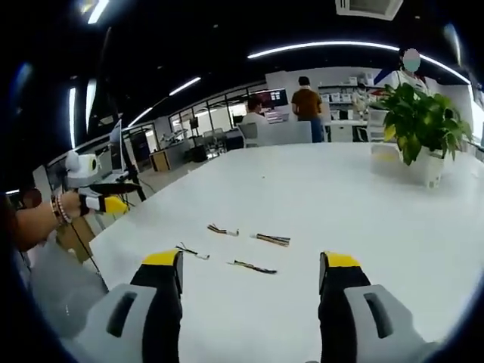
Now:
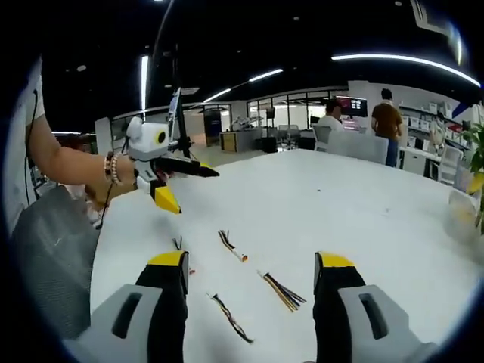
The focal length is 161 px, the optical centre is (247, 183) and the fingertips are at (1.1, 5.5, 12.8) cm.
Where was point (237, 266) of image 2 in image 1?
[233, 240]
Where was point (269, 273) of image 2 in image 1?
[259, 233]
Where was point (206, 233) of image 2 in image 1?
[197, 233]
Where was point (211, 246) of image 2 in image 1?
[208, 239]
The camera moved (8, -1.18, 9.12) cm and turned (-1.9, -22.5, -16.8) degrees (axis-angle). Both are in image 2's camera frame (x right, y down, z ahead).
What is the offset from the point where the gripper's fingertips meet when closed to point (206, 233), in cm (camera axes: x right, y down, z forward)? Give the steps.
Match in image 1: (197, 233)
Lens distortion: small
Corrected for the turn = (197, 233) rotated by (1.9, 22.5, 16.8) degrees = (250, 218)
Shift in x = 250 - 206 = 44 px
Pixels from centre = 250 - 247 = 3 px
Depth = (focal length × move right - pixels from centre × move ahead) / shift = (161 × 8 - 3 × 9.12) / 44 = (1288 - 27.36) / 44 = 1260.64 / 44 = 28.7 cm
Right of the camera ≈ -7.8 cm
Down from the camera ≈ 9.3 cm
From the fingertips = (right, down, depth) - fingertips = (-7.8, 9.3, 28.7) - (1.1, 5.5, 12.8) = (-8.9, 3.8, 15.9) cm
Is that point where the fingertips would close? no
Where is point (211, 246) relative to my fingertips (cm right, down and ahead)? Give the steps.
Match in image 1: (208, 239)
Lens distortion: small
Corrected for the turn = (208, 239) rotated by (1.9, 22.5, 16.8) degrees = (258, 227)
Shift in x = 258 - 211 = 47 px
Pixels from centre = 258 - 247 = 11 px
Depth = (focal length × move right - pixels from centre × move ahead) / shift = (161 × 8 - 11 × 9.12) / 47 = (1288 - 100.32) / 47 = 1187.68 / 47 = 25.3 cm
Right of the camera ≈ -6.2 cm
Down from the camera ≈ 10.7 cm
From the fingertips = (right, down, depth) - fingertips = (-6.2, 10.7, 25.3) - (1.1, 5.5, 12.8) = (-7.3, 5.2, 12.5) cm
Is that point where the fingertips would close? no
